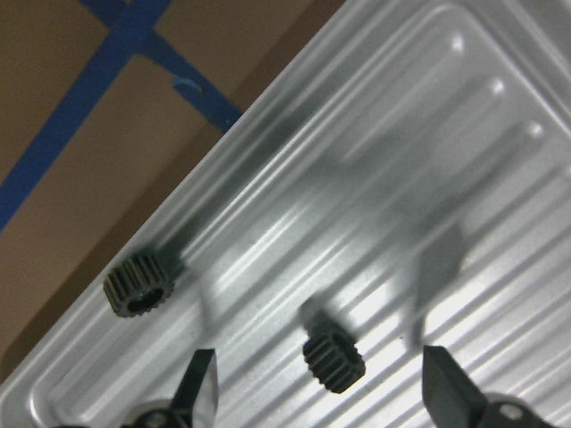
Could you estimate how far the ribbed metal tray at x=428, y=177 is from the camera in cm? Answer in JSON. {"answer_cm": 13.9}
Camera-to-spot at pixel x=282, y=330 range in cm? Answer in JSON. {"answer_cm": 15.7}
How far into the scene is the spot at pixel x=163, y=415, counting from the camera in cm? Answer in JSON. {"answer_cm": 10.6}
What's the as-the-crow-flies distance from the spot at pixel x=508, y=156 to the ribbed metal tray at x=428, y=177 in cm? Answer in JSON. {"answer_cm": 2.6}
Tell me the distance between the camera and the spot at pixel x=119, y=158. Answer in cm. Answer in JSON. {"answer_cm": 14.5}
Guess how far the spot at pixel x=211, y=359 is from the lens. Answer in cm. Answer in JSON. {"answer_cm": 14.1}
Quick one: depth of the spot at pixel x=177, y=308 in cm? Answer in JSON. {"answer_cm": 15.7}
